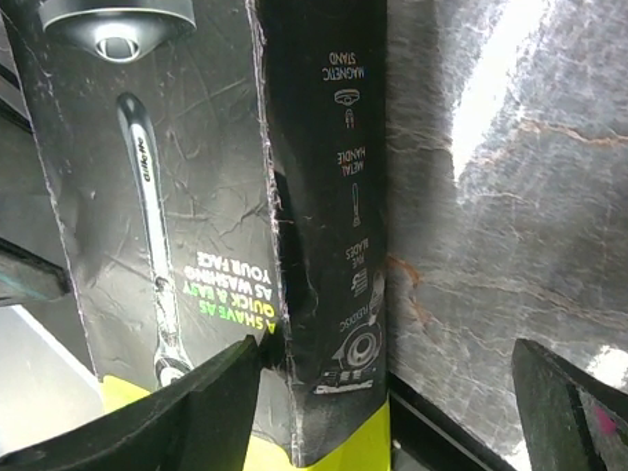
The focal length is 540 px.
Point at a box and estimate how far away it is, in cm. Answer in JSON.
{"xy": [207, 105], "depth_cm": 13.0}
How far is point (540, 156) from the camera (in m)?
0.145
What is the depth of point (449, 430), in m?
0.194
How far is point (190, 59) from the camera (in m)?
0.126
